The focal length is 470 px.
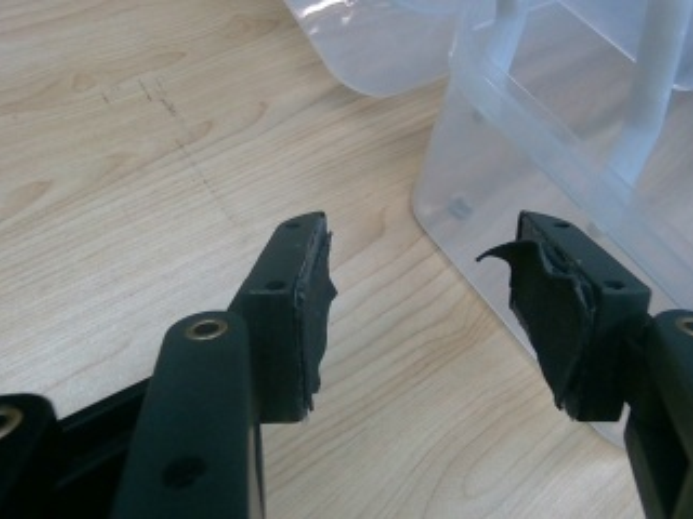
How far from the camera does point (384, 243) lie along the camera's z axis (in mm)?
239

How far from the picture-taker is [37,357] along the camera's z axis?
0.647 feet

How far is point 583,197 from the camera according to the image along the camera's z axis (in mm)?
145

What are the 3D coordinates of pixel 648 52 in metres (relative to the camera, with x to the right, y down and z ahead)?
(0.083, -0.057, 0.122)

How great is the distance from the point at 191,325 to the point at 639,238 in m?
0.128

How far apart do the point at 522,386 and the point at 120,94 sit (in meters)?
0.261

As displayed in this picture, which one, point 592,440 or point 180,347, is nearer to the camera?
point 180,347

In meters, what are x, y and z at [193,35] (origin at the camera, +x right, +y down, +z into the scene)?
(-0.094, -0.139, 0.299)

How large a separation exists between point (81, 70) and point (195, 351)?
268 millimetres

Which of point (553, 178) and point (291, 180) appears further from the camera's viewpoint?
point (291, 180)

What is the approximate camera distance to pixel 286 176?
25.4 centimetres

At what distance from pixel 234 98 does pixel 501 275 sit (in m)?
0.180

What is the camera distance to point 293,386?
8.4 cm

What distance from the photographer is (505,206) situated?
18.7 centimetres

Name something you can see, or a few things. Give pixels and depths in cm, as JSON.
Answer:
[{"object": "table", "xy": [92, 163], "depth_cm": 24.6}]

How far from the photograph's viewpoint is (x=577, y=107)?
1.002 ft

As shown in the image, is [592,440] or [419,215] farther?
[419,215]

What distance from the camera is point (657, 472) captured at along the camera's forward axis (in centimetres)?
6.5
